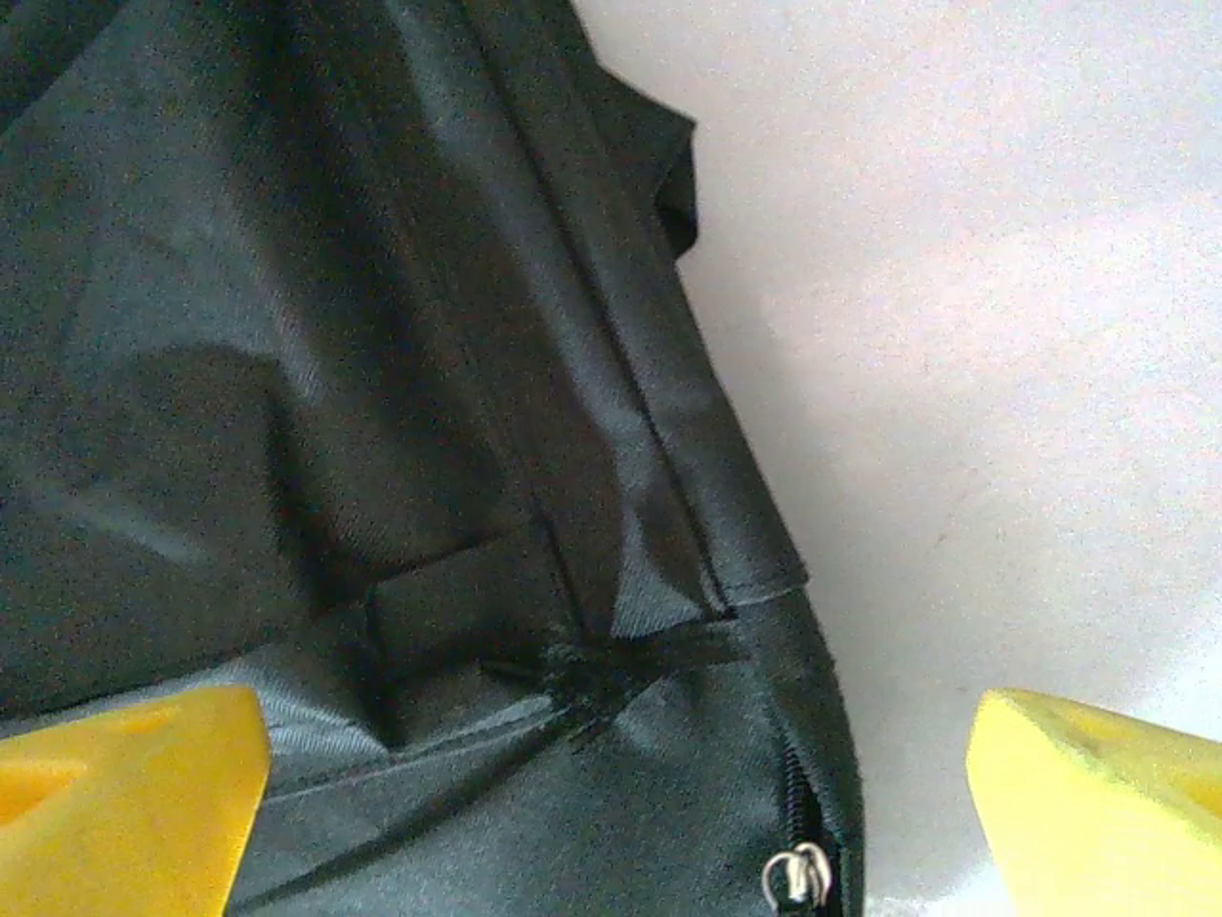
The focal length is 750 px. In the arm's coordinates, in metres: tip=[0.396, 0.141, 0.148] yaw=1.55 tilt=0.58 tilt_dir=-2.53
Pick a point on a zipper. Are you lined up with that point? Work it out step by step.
Zipper: pixel (804, 879)
Spot straight below the gripper: (735, 618)
Offset right in the picture ≈ 0.014 m
Offset up in the picture ≈ -0.058 m
Picture right, in the arm's axes = (cos(yaw), sin(yaw)) = (cos(1.55), sin(1.55)) = (0.021, 1.000)
Picture up, in the arm's axes = (-sin(yaw), cos(yaw)) = (-1.000, 0.021)
Move = offset right * picture right + offset up * picture up = 0.014 * (0.021, 1.000) + (-0.058) * (-1.000, 0.021) = (0.058, 0.013) m
New position = tip + move = (0.396, 0.141) + (0.058, 0.013) = (0.454, 0.154) m
Length of the move = sqrt(0.058^2 + 0.013^2) = 0.059 m
Lined up (within 0.02 m)? 0.059 >= 0.02, so no
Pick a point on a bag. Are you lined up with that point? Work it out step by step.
Bag: pixel (375, 447)
Spot straight below the gripper: (735, 618)
Offset right in the picture ≈ -0.083 m
Offset up in the picture ≈ 0.035 m
Picture right, in the arm's axes = (cos(yaw), sin(yaw)) = (cos(1.55), sin(1.55)) = (0.021, 1.000)
Picture up, in the arm's axes = (-sin(yaw), cos(yaw)) = (-1.000, 0.021)
Move = offset right * picture right + offset up * picture up = -0.083 * (0.021, 1.000) + 0.035 * (-1.000, 0.021) = (-0.037, -0.082) m
New position = tip + move = (0.396, 0.141) + (-0.037, -0.082) = (0.359, 0.059) m
Length of the move = sqrt((-0.037)^2 + (-0.082)^2) = 0.090 m
Lined up (within 0.02 m)? 0.090 >= 0.02, so no
